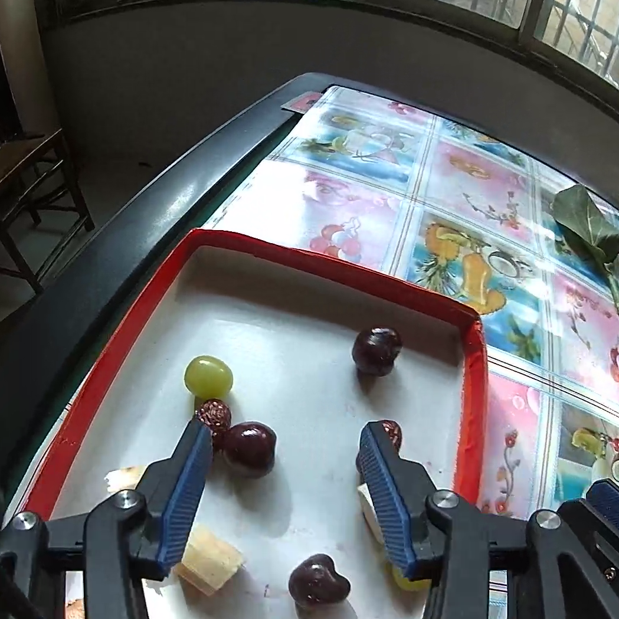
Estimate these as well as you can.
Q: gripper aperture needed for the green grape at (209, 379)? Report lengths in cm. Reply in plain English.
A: In reality, the green grape at (209, 379) is 2.6 centimeters wide.
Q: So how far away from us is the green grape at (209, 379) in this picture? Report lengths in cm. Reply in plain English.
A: From the viewpoint of this photo, the green grape at (209, 379) is 18.9 centimeters away.
